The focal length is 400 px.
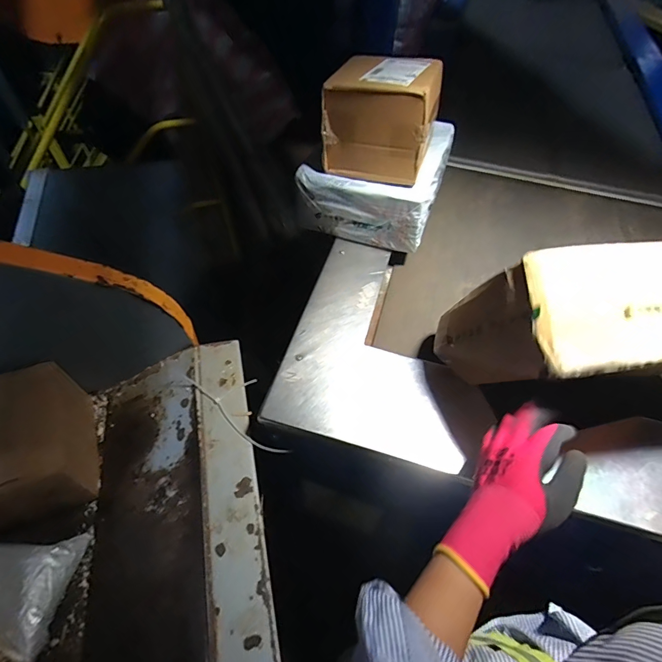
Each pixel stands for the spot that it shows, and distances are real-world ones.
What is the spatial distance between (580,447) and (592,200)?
64.0cm

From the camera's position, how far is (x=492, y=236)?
813 millimetres

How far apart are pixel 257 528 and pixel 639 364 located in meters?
0.45

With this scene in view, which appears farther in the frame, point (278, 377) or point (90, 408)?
point (90, 408)

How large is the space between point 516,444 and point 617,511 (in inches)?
7.96

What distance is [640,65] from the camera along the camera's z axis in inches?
52.39

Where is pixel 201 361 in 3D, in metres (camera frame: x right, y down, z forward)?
(-0.202, 0.048, 0.618)

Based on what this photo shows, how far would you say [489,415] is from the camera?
1.733ft

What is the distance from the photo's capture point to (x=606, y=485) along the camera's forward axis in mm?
478

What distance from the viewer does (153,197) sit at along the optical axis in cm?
147.0

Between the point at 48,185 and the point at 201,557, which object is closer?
the point at 201,557

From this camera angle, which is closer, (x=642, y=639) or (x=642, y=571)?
(x=642, y=639)

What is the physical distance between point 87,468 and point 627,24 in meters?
2.16

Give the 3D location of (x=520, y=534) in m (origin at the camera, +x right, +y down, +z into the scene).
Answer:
(0.160, 0.173, 0.335)

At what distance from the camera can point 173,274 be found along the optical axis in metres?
1.59

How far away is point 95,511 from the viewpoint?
568 mm

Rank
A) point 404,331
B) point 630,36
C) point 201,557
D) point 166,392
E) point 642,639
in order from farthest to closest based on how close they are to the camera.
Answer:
point 630,36
point 404,331
point 166,392
point 201,557
point 642,639

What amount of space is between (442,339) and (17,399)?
1.870ft

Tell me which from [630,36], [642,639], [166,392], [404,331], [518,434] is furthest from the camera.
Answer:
[630,36]

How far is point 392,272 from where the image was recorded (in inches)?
29.22

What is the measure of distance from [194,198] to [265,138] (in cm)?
64.1

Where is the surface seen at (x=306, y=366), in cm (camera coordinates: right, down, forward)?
(-3.5, 5.2, 57.1)

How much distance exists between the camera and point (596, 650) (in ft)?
0.88
